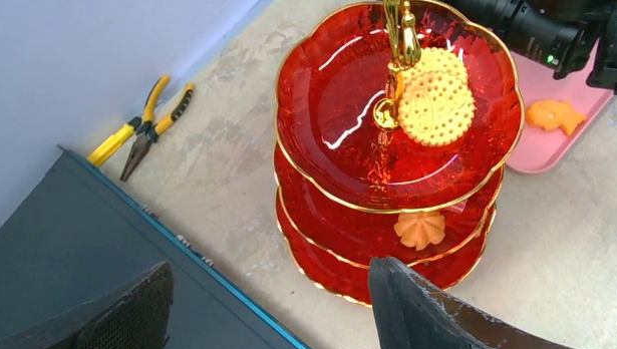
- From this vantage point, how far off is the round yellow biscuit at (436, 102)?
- Around 0.28m
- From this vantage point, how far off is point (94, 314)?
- Around 0.09m
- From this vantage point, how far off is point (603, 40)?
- Around 0.33m
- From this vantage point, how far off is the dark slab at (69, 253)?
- Around 0.51m
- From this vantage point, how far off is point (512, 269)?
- Around 0.46m
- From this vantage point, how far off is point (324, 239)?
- Around 0.36m
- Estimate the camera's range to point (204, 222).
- Around 0.54m
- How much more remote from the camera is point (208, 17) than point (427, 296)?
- Around 0.52m
